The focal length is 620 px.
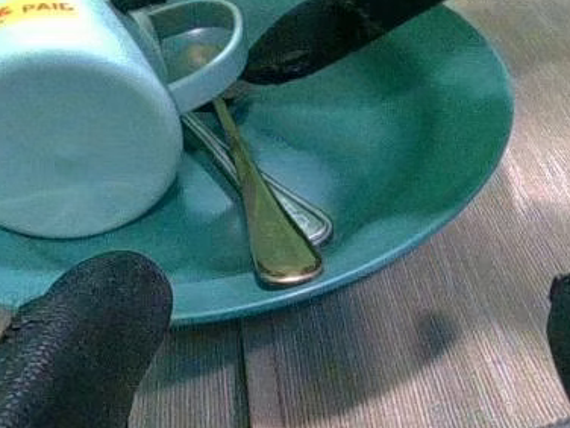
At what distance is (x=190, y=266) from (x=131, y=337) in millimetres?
111

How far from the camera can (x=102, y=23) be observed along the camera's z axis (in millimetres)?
183

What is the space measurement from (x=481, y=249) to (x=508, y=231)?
13 millimetres

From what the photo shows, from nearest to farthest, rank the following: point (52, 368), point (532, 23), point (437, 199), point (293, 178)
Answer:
point (52, 368), point (437, 199), point (293, 178), point (532, 23)

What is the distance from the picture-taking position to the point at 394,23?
0.575ft

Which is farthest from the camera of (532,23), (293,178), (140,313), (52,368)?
(532,23)

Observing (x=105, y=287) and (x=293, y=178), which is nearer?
(x=105, y=287)

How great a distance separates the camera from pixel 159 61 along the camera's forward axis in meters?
0.194

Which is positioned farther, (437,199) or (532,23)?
(532,23)

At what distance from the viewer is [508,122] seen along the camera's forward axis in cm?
20.4

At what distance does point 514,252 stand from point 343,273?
70 millimetres

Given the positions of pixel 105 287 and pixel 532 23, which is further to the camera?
pixel 532 23

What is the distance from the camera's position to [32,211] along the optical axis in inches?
7.58

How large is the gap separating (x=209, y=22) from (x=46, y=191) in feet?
0.282

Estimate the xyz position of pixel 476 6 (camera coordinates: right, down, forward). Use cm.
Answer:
(10.0, -10.7, 32.1)

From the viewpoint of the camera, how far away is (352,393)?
16.5 cm

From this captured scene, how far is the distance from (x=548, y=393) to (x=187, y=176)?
138mm

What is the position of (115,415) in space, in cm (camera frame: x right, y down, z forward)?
(-2.2, 2.6, 8.0)

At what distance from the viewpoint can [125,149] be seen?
0.189m

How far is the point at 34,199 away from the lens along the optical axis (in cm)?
19.0

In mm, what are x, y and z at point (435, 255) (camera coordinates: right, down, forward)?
(48, 14, 197)

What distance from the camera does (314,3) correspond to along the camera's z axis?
0.670ft

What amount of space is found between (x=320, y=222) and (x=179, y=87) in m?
0.062
